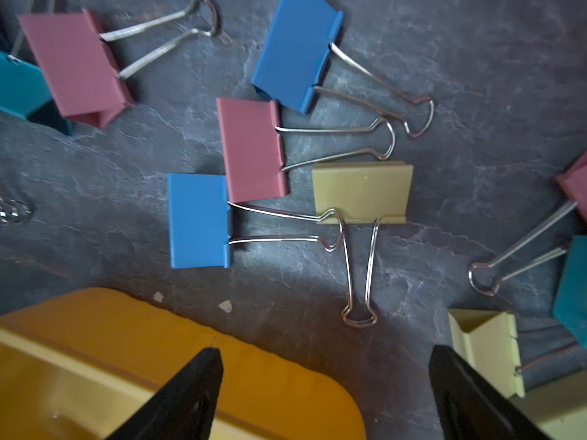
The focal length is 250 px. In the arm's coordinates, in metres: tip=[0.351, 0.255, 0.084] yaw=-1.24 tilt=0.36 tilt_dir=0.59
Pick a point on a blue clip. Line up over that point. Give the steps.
Blue clip: at (200, 210)
Going straight down, the gripper lands at: (334, 291)
Offset right in the image ≈ -0.078 m
Offset up in the image ≈ 0.049 m
Image right, in the arm's axes = (cos(yaw), sin(yaw)) = (cos(-1.24), sin(-1.24)) = (0.325, -0.946)
Image up, in the arm's axes = (-sin(yaw), cos(yaw)) = (0.946, 0.325)
Move = offset right × image right + offset up × image up = -0.078 × (0.325, -0.946) + 0.049 × (0.946, 0.325) = (0.021, 0.090) m
Target = tip + move = (0.351, 0.255) + (0.021, 0.090) = (0.372, 0.345) m
Distance to move = √(0.021² + 0.090²) = 0.092 m
Lined up already (within 0.02 m)? 0.092 ≥ 0.02, so no
